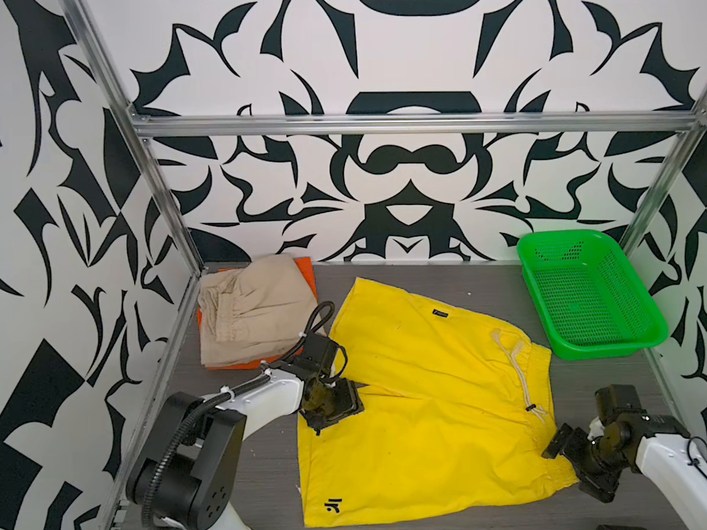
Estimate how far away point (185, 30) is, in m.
0.835
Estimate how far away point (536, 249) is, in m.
1.213
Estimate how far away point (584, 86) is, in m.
0.923
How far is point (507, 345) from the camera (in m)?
1.044
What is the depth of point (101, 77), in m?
0.863
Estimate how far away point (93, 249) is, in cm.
85.5
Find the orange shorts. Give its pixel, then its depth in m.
(305, 263), 1.242 m
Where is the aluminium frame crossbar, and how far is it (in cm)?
(312, 123), 97.1 cm
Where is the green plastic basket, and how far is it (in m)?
(588, 298), 1.162 m
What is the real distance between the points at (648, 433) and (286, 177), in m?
0.910
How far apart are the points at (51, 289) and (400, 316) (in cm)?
70.4
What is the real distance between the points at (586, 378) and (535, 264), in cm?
35.1
